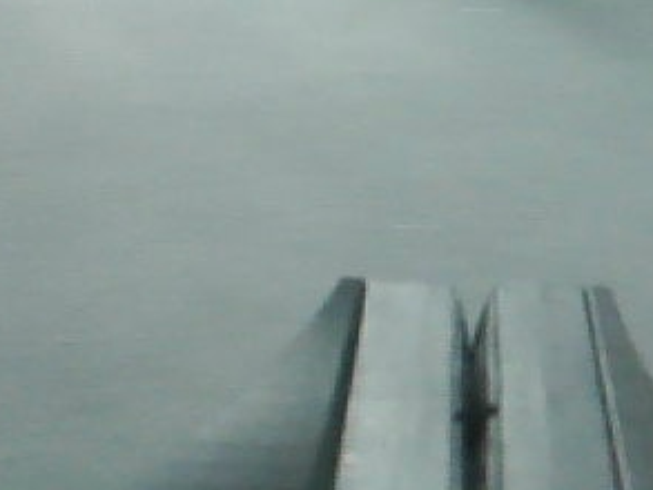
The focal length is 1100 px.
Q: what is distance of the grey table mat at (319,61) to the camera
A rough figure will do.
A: 555 millimetres
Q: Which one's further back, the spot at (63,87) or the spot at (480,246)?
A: the spot at (63,87)
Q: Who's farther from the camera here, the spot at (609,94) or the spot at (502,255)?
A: the spot at (609,94)
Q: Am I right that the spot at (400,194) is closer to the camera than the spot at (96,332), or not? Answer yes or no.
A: no
